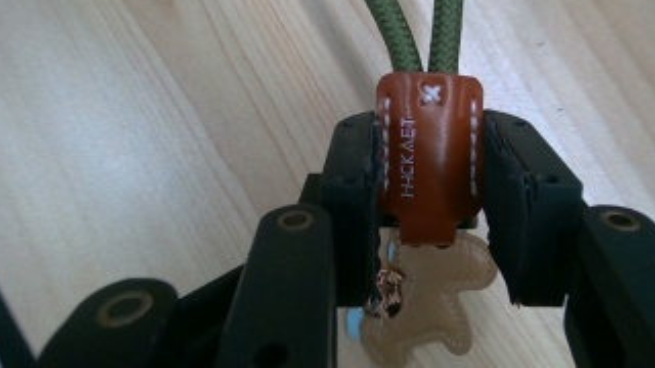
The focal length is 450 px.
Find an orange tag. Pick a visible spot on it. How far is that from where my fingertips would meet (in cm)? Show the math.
Where the fingertips would meet: at (427, 148), depth ≈ 11.2 cm
Orange tag: at (430, 103), depth ≈ 9.3 cm
Forward = object depth − fingertip depth = 9.3 − 11.2 = -1.9 cm
Right of the fingertips ≈ -0.1 cm
Down from the fingertips ≈ -1.1 cm
Total distance = √(forward² + right² + down²) = √((-1.9)² + (-0.1)² + (-1.1)²) = 2.2 cm
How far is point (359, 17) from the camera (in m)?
0.16
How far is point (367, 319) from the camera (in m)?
0.14
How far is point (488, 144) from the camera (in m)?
0.09
